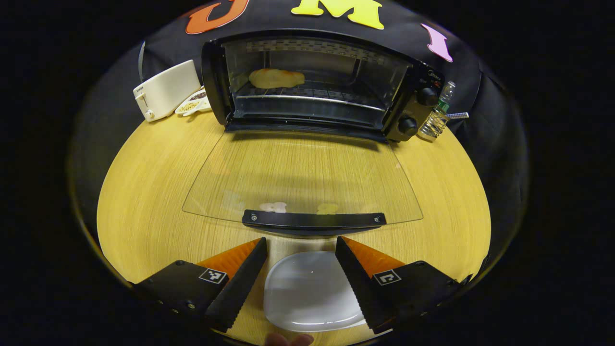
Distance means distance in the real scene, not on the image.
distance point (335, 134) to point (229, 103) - 6.7 inches
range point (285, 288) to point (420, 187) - 9.8 inches
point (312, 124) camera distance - 8.6 inches
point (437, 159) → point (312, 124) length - 11.4 inches
